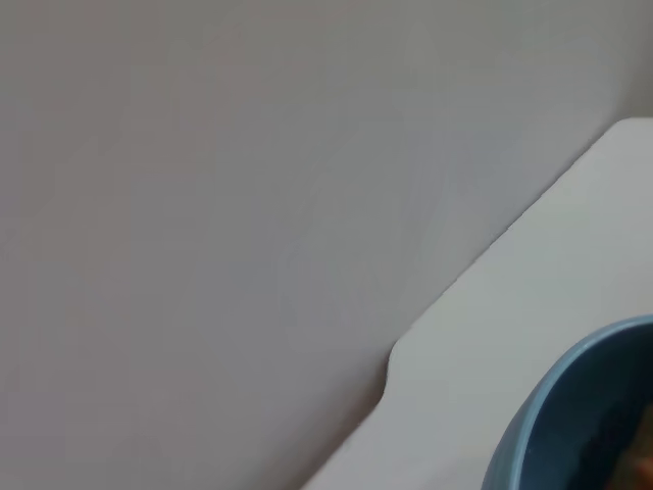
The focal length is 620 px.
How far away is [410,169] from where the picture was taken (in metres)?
0.379

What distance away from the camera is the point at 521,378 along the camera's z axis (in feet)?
1.326

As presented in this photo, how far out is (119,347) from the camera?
0.262 metres

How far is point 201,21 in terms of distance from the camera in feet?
0.787

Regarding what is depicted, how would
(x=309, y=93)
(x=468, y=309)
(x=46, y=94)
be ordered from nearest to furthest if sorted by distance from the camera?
(x=46, y=94) → (x=309, y=93) → (x=468, y=309)

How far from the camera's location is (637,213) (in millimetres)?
508

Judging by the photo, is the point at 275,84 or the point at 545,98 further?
the point at 545,98

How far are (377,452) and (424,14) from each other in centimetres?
25.5

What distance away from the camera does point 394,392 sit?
0.410 metres

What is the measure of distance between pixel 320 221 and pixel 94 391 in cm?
14.0

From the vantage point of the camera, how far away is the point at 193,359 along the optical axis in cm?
29.6

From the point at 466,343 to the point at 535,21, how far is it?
0.225 m

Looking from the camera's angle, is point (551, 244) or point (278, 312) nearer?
point (278, 312)

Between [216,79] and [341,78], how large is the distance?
7.7 centimetres

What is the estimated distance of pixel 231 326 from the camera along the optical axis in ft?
1.007

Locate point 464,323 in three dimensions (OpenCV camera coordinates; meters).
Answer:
(0.104, 0.054, 0.446)

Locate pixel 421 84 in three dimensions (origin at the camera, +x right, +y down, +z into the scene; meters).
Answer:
(0.059, -0.094, 0.358)

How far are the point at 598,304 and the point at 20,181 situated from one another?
38.1 cm

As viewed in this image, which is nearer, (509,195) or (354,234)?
(354,234)

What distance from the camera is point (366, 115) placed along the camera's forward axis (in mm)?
332

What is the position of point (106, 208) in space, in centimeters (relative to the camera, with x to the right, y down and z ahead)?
(-8.0, -1.5, 23.5)

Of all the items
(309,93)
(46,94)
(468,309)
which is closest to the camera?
(46,94)

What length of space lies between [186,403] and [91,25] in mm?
177
